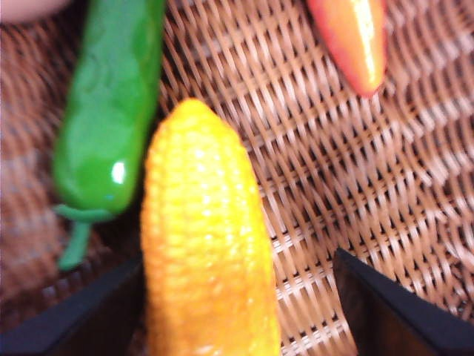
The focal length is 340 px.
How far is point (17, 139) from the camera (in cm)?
12.0
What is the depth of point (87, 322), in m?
0.08
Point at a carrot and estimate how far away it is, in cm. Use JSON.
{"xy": [354, 41], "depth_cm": 13.9}
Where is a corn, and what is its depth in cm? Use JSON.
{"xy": [207, 238], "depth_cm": 10.4}
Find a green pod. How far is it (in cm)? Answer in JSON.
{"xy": [112, 126], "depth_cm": 11.8}
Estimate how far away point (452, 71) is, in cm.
13.4
